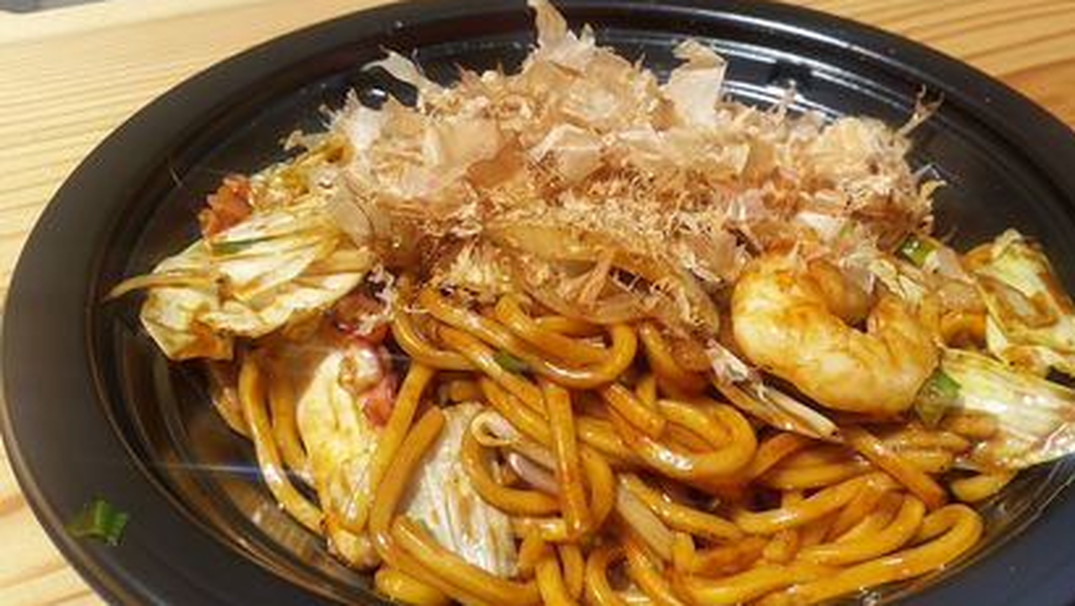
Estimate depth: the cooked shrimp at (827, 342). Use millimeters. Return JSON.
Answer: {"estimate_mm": 348}
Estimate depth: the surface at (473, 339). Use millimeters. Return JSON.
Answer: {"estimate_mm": 364}
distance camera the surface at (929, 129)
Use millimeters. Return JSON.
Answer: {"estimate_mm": 430}
